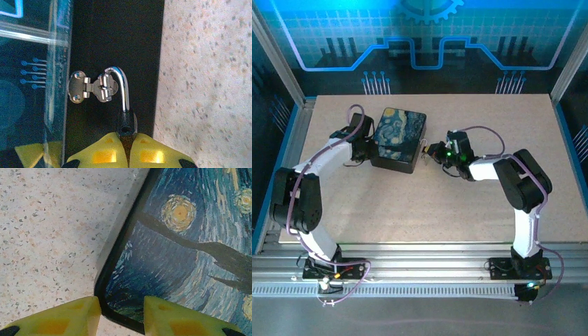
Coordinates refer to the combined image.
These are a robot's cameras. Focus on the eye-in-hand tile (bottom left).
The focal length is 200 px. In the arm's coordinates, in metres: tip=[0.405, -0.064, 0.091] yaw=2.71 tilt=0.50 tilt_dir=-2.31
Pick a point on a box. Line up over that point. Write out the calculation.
Box: pixel (198, 215)
Going straight down, the gripper lands at: (119, 307)
Offset right in the picture ~ 0.038 m
Offset up in the picture ~ 0.044 m
Picture right, in the arm's axes = (cos(yaw), sin(yaw)) = (cos(2.71), sin(2.71)) = (-0.908, 0.418)
Picture up, in the arm's axes = (-sin(yaw), cos(yaw)) = (-0.418, -0.908)
Move = offset right * picture right + offset up * picture up = 0.038 * (-0.908, 0.418) + 0.044 * (-0.418, -0.908) = (-0.053, -0.024) m
New position = tip + move = (0.405, -0.064) + (-0.053, -0.024) = (0.352, -0.088) m
Length of the move = sqrt((-0.053)**2 + (-0.024)**2) = 0.058 m
Lined up before moving (within 0.02 m)? 0.058 >= 0.02, so no
